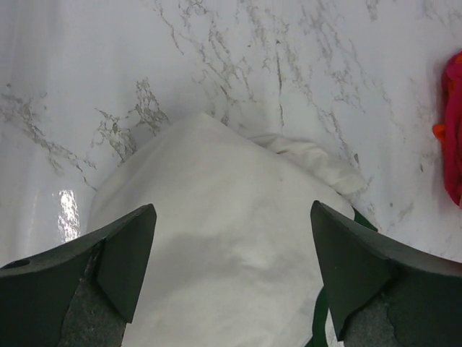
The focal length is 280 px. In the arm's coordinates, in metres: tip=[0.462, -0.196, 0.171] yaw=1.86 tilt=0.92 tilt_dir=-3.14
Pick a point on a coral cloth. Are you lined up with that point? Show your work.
Coral cloth: pixel (448, 133)
Spot straight below the gripper: (191, 195)
Error right in the image ≈ 0.394 m
Error up in the image ≈ 0.077 m
Image right, in the arm's axes = (cos(yaw), sin(yaw)) = (cos(1.86), sin(1.86)) = (-0.285, 0.958)
Image up, in the arm's axes = (-sin(yaw), cos(yaw)) = (-0.958, -0.285)
Move = error right × image right + error up × image up = 0.394 × (-0.285, 0.958) + 0.077 × (-0.958, -0.285) = (-0.186, 0.356) m
Target = tip + move = (0.462, -0.196) + (-0.186, 0.356) = (0.276, 0.160) m
Distance to move = √((-0.186)² + 0.356²) = 0.402 m
Lined up (within 0.02 m)? 0.402 ≥ 0.02, so no
